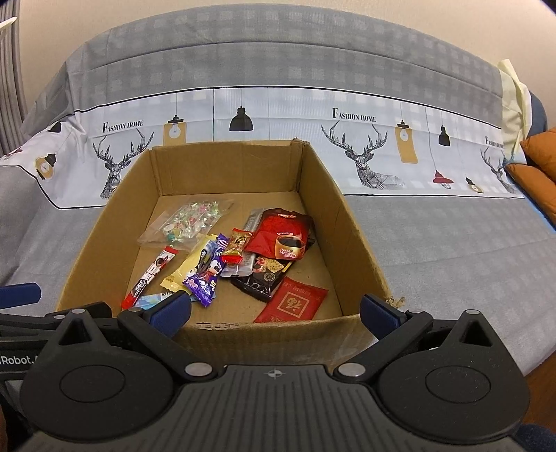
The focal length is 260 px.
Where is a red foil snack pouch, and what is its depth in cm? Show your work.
Location: (280, 236)
Edges: (257, 228), (306, 241)
Apparent size = √((306 − 257)² + (241 − 228)²) = 51 px
Actual size ≈ 7.1 cm
Distance from the camera = focal length × actual size / apparent size = 260 × 7.1 / 51 = 36.2 cm
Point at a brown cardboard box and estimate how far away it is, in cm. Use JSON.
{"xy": [284, 175], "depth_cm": 46.1}
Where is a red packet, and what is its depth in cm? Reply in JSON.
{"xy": [294, 301], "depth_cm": 28.9}
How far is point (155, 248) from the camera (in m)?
0.347
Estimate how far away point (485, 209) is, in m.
0.539
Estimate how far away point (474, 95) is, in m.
0.613
